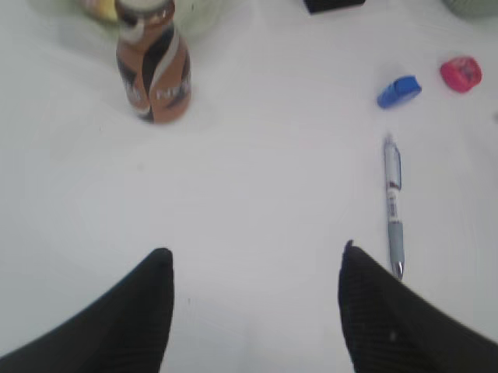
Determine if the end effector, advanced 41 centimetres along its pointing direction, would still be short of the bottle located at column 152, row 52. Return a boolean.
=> false
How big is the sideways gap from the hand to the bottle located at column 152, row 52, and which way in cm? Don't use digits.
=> left by seven centimetres
